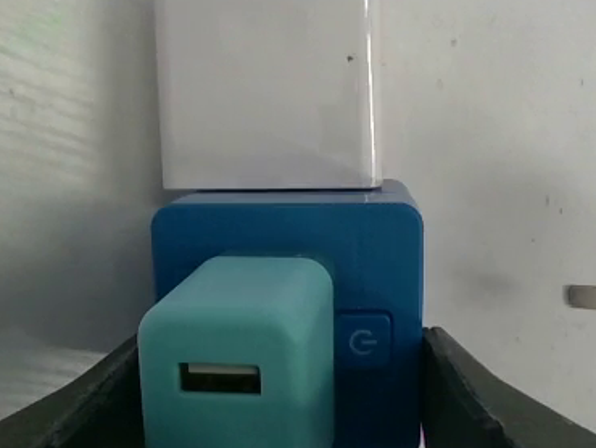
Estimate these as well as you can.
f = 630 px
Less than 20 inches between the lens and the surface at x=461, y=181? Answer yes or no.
yes
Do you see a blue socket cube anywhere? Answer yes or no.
yes
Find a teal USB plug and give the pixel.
x=235, y=403
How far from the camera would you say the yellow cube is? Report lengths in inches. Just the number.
no yellow cube in this image
